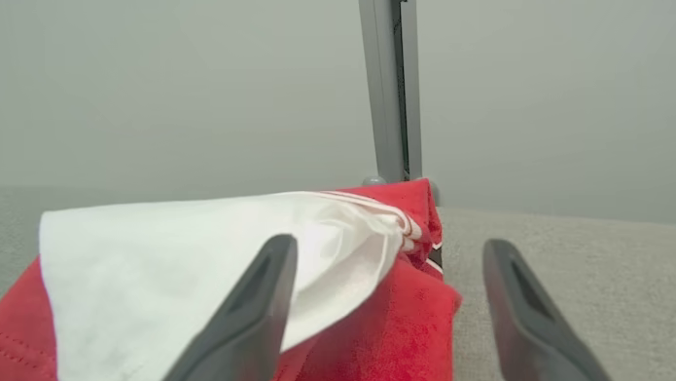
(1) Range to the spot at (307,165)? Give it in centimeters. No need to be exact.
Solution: 70
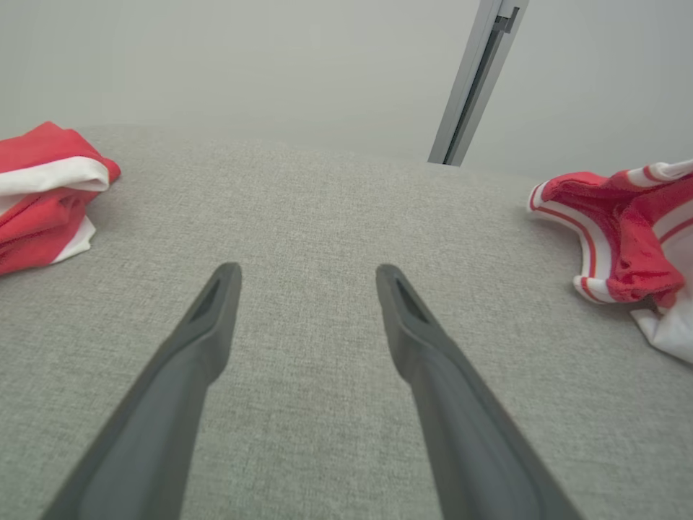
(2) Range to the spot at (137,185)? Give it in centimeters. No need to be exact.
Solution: 26
